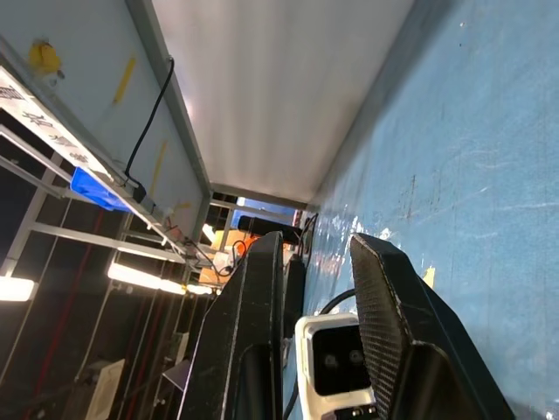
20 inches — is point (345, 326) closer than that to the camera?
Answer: yes
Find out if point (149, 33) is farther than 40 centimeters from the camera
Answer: yes
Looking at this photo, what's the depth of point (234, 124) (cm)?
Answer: 97.8 centimeters
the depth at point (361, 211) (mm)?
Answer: 479 millimeters
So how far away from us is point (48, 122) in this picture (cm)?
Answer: 39.5 centimeters
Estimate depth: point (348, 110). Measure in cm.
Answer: 81.0 centimeters
